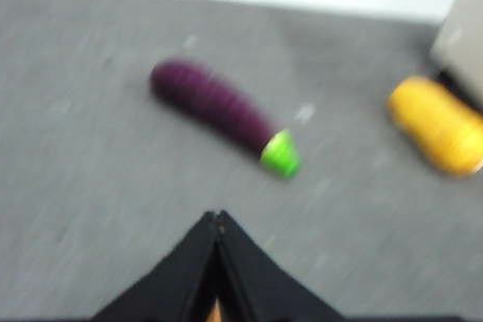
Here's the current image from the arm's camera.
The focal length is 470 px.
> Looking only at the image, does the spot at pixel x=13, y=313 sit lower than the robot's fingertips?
Yes.
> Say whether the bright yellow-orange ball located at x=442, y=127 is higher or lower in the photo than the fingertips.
In the photo, the bright yellow-orange ball located at x=442, y=127 appears higher than the fingertips.
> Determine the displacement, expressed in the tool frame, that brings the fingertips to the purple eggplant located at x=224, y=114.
Using the gripper's own axes, the move from the fingertips to the purple eggplant located at x=224, y=114 is 0.3 inches to the right, 2.2 inches down and 10.8 inches forward.
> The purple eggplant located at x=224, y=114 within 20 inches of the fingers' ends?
Yes
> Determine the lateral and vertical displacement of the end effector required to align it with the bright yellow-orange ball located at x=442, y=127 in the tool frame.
Move 7.9 inches to the right and 2.9 inches down.
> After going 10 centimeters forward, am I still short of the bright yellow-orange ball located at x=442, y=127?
Yes
